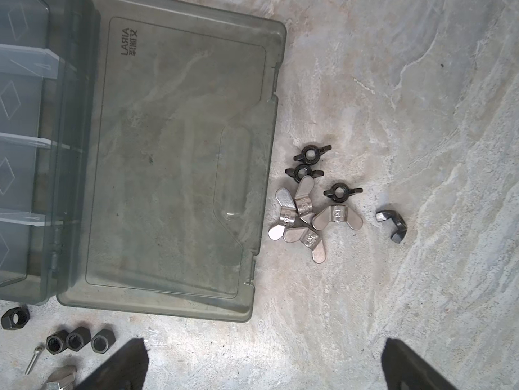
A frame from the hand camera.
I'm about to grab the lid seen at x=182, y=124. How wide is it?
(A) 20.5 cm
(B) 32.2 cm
A
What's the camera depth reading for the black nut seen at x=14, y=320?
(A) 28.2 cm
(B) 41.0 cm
A
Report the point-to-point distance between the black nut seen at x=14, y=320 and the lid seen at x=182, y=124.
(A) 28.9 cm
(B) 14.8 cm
A
